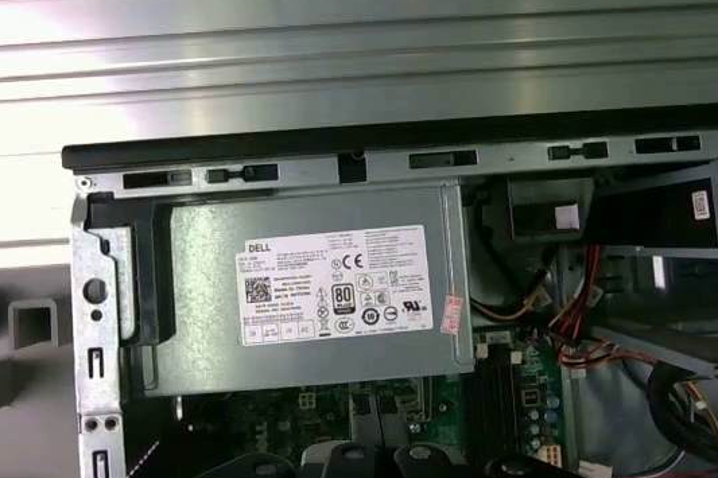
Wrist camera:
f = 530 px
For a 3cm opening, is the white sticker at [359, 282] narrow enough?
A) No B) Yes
A)
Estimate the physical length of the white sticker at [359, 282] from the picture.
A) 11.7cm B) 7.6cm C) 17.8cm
B)
